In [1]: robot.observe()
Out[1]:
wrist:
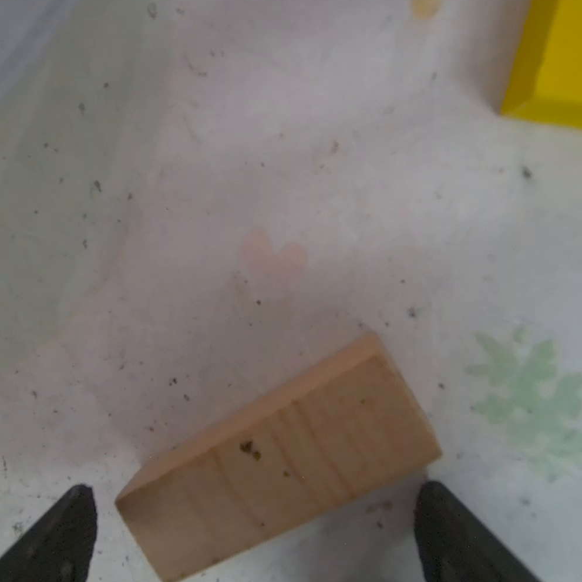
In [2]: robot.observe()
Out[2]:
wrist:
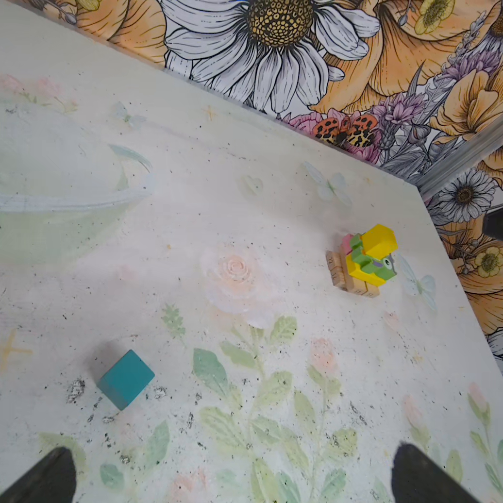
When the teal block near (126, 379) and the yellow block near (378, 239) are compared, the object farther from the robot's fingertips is the yellow block.
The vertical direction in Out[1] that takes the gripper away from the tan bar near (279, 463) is down.
